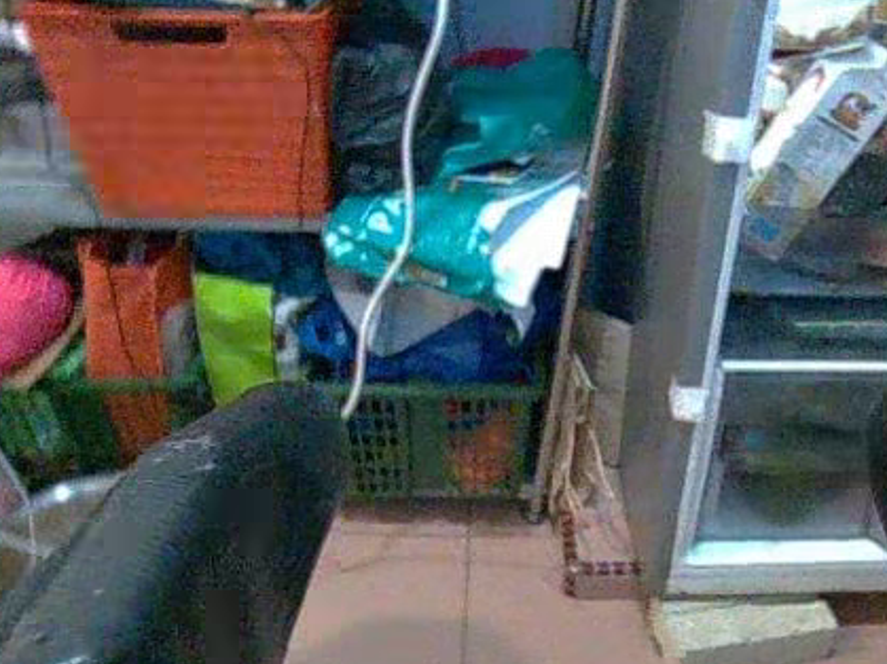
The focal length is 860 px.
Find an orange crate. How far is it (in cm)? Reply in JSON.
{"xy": [193, 111], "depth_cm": 78.1}
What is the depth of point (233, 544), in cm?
7.1
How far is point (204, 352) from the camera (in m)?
0.953
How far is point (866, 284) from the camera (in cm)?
90.3
